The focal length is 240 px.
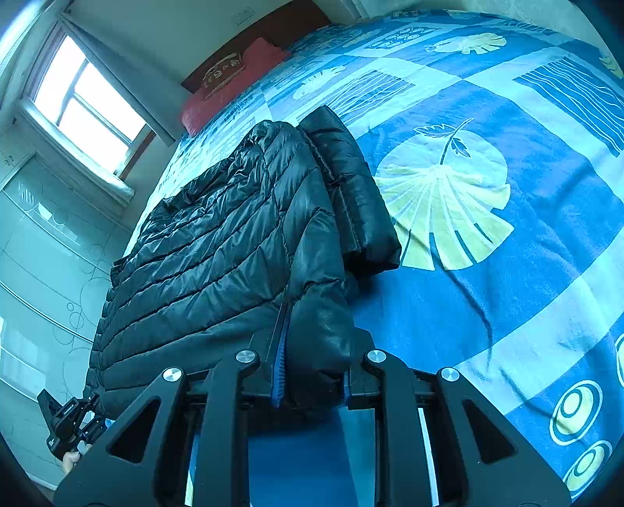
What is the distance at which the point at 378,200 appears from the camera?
0.475 feet

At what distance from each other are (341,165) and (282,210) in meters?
0.05

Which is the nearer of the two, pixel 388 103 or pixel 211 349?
pixel 211 349

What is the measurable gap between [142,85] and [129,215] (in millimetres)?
1451

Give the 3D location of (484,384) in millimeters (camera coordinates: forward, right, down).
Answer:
(79, 83, 63)

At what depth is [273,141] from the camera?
20.9 centimetres

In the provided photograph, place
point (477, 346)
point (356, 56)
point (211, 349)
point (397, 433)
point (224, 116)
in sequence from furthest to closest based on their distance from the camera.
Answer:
1. point (224, 116)
2. point (356, 56)
3. point (211, 349)
4. point (477, 346)
5. point (397, 433)

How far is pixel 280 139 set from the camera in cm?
20.1

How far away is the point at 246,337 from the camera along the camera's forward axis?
0.13 metres

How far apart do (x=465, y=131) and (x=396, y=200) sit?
92 millimetres

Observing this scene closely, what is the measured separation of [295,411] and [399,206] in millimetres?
147

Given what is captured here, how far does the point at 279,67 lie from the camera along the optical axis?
35.87 inches

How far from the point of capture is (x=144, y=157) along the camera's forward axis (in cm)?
165.6

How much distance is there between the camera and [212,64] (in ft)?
4.01

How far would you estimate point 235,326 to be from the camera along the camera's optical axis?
13.9cm

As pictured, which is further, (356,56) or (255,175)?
(356,56)

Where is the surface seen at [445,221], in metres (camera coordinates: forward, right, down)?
(0.134, 0.083, -0.020)

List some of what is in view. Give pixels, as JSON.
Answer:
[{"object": "window", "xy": [85, 105]}, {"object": "dark wooden headboard", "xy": [275, 39]}]
